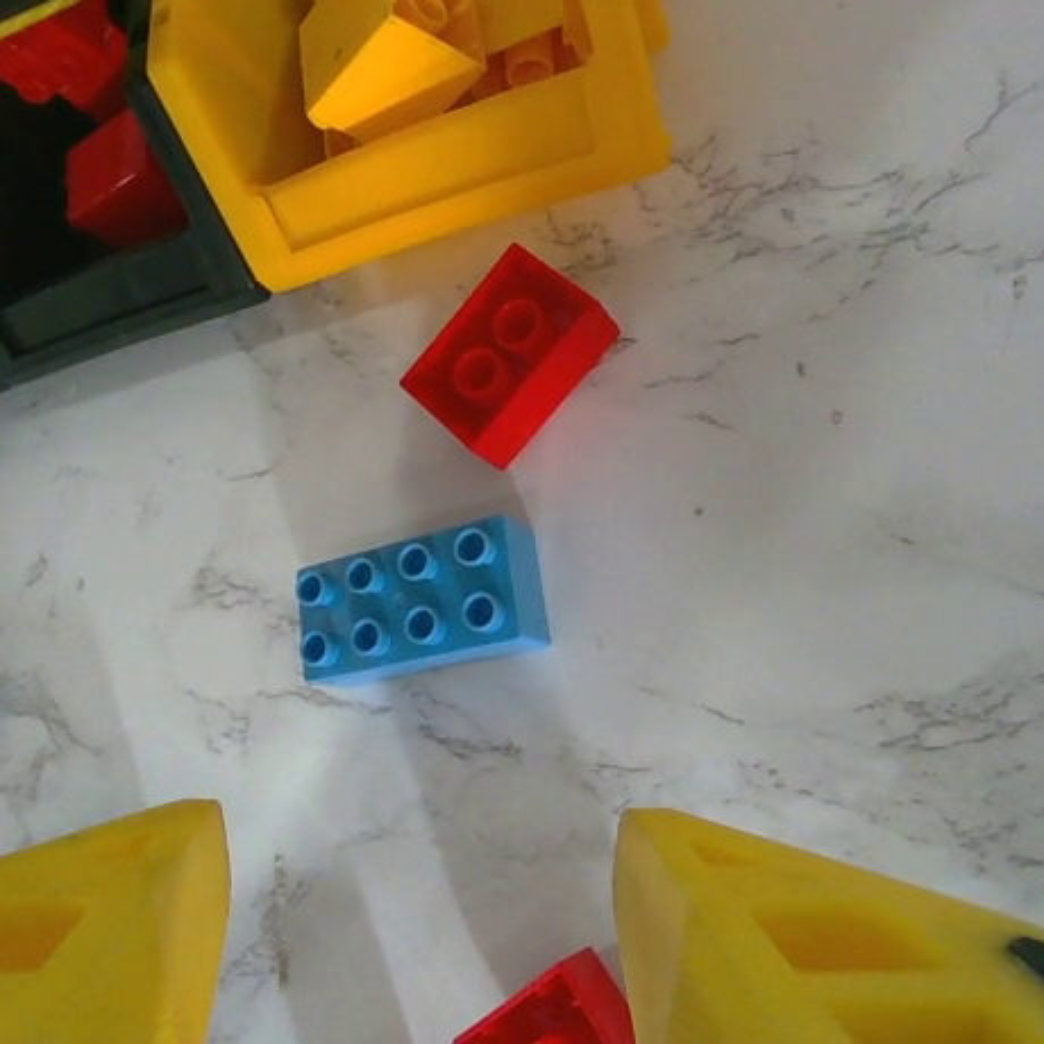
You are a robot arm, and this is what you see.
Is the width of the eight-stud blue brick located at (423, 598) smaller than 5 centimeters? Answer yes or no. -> Yes
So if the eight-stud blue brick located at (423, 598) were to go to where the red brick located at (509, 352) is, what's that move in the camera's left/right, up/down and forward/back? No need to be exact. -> 2 centimeters right, 6 centimeters up and 0 centimeters forward
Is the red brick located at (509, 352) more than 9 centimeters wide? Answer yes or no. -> No
